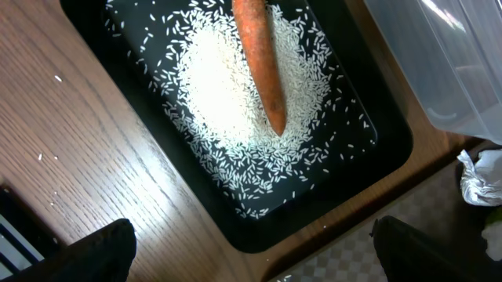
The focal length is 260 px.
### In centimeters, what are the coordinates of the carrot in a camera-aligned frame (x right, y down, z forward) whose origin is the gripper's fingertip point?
[0.6, -12.1, 11.5]

